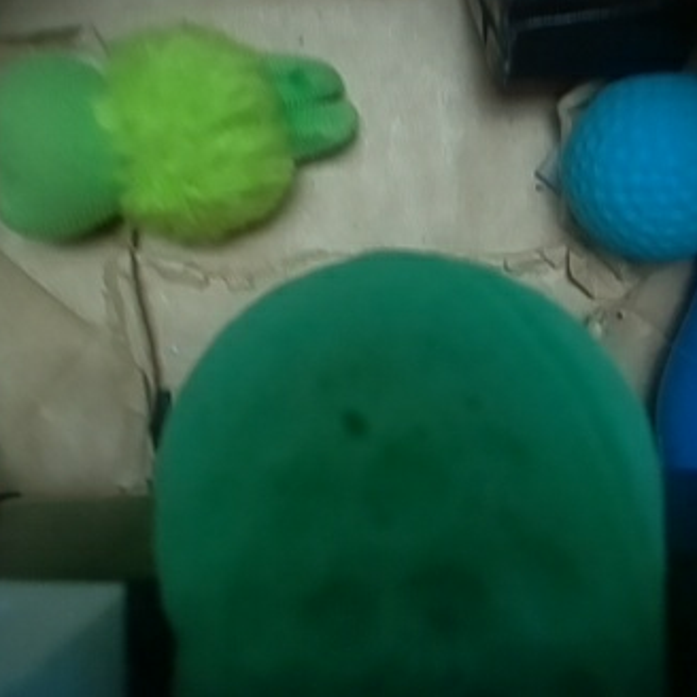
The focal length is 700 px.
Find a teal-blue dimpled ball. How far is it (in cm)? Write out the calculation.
Pixel: (661, 149)
Edges: (658, 75), (658, 260)
Span in pixels = 260 − 75 = 185 px
True span ≈ 4.0 cm
Depth = focal length × true span / span in pixels = 700 × 4.0 / 185 = 15.1 cm
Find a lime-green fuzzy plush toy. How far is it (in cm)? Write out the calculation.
Pixel: (185, 134)
Edges: (171, 28), (171, 234)
Span in pixels = 234 − 28 = 206 px
True span ≈ 4.2 cm
Depth = focal length × true span / span in pixels = 700 × 4.2 / 206 = 14.3 cm
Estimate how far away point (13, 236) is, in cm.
16.4
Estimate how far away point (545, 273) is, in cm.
17.8
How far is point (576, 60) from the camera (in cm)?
14.3
